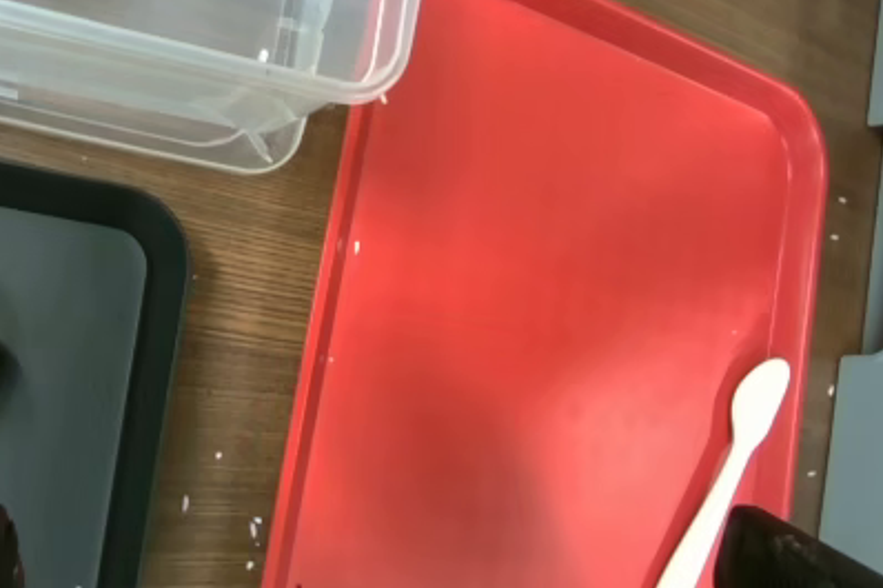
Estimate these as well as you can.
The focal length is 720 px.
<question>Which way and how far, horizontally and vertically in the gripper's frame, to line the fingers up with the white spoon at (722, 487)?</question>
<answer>0.191 meters right / 0.198 meters down</answer>
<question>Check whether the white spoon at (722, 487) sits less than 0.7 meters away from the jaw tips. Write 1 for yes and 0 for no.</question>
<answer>1</answer>
